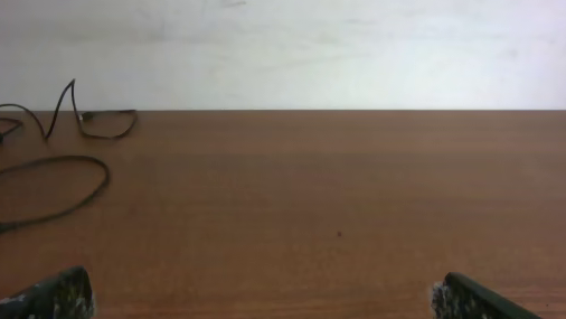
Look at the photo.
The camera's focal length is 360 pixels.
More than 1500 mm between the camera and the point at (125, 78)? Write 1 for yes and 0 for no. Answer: 0
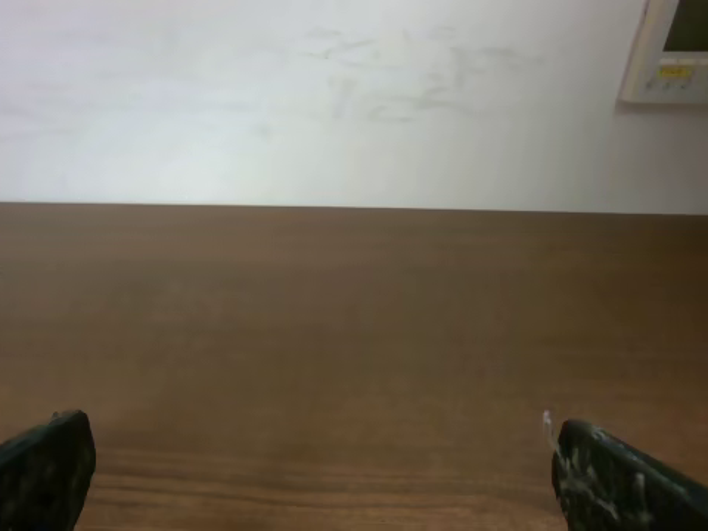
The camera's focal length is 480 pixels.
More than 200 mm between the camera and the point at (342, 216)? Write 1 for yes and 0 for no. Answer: 1
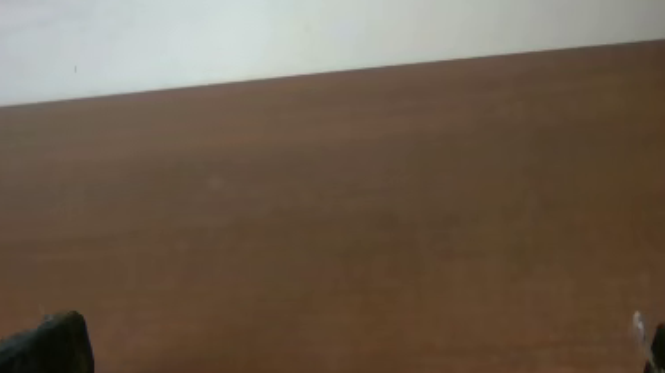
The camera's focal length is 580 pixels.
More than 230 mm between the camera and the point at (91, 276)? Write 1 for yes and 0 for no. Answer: 1
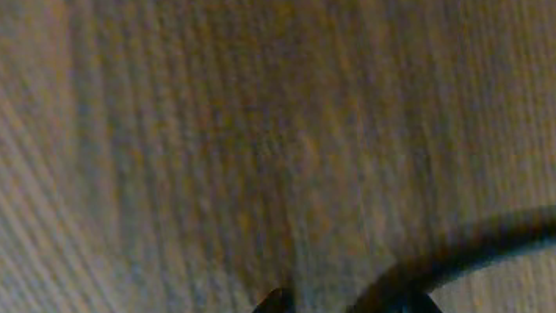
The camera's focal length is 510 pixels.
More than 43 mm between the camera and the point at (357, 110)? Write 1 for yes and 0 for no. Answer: 1
